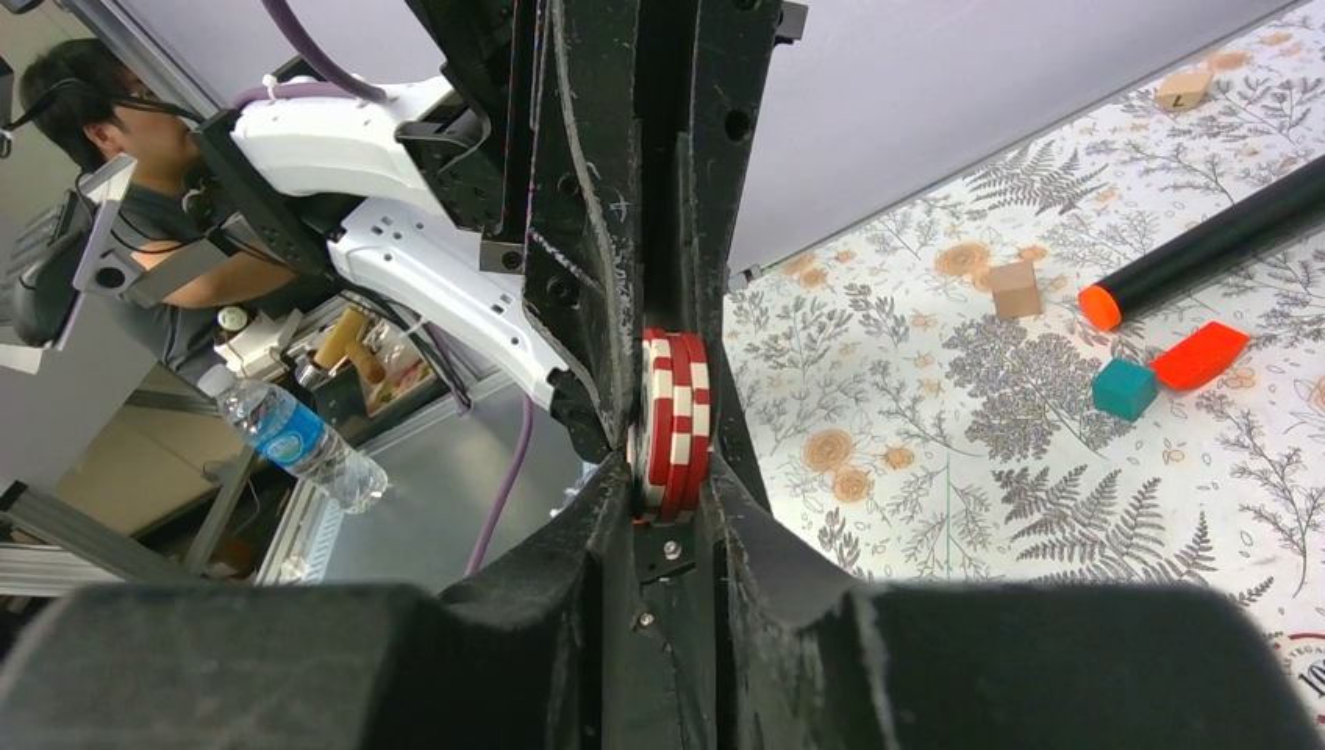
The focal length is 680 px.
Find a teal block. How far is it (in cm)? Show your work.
Position in the image: (1124, 389)
Edges: (1115, 414), (1134, 364)
Size in pixels = √((1134 − 1115)² + (414 − 364)²) = 53 px
Actual size ≈ 3.3 cm
Depth = focal length × actual size / size in pixels = 680 × 3.3 / 53 = 42.3 cm
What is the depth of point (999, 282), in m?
0.516
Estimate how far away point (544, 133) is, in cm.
18.0
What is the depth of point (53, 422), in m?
0.823
